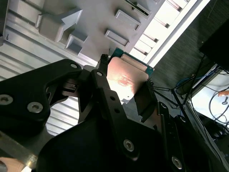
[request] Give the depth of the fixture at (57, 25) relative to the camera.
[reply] 0.191 m.
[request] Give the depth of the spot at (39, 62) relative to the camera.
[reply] 0.385 m.
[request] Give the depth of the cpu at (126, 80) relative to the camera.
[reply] 0.146 m.
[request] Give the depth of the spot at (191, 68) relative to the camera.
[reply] 1.309 m.
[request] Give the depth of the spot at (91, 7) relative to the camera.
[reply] 0.302 m.
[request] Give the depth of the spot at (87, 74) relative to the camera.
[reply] 0.111 m.
